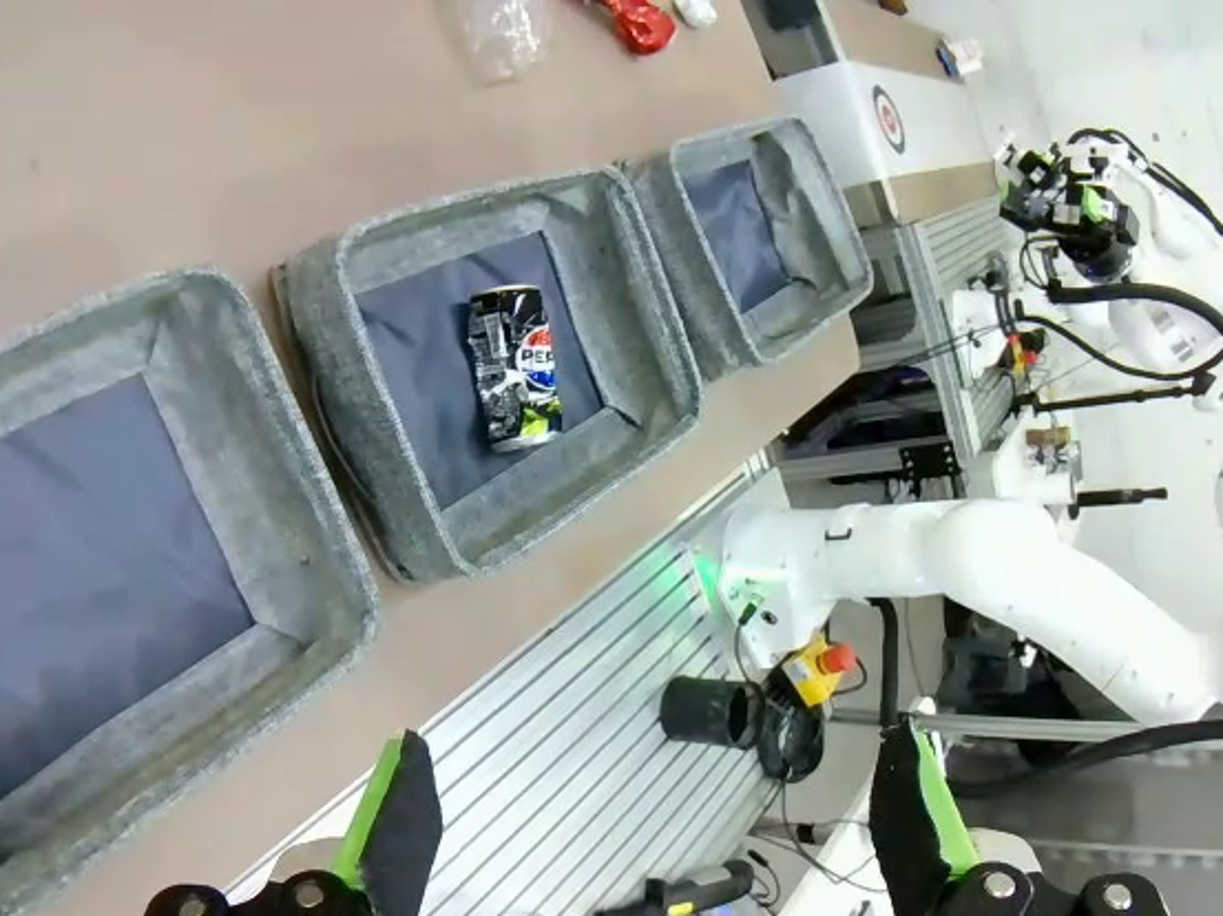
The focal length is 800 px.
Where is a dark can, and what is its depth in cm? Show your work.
Pixel: (509, 337)
Edges: (502, 289), (527, 449)
Apparent size = √((527 - 502)² + (449 - 289)²) = 162 px
Physical size ≈ 11.3 cm
Depth = focal length · physical size / apparent size = 800 · 11.3 / 162 = 55.8 cm
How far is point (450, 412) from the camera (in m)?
0.546
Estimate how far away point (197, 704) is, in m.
0.405
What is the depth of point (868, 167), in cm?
161.1
